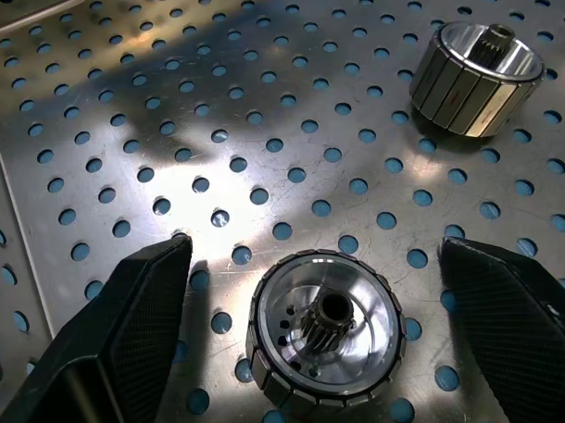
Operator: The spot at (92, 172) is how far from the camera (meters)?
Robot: about 0.127 m
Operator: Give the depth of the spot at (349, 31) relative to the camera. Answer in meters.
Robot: about 0.158 m
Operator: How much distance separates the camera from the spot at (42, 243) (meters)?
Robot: about 0.113 m
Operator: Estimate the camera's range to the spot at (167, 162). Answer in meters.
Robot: about 0.128 m
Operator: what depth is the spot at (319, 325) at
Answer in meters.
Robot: about 0.081 m
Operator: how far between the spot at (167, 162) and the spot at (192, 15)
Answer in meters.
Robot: about 0.084 m
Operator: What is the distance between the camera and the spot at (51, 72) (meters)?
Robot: about 0.152 m
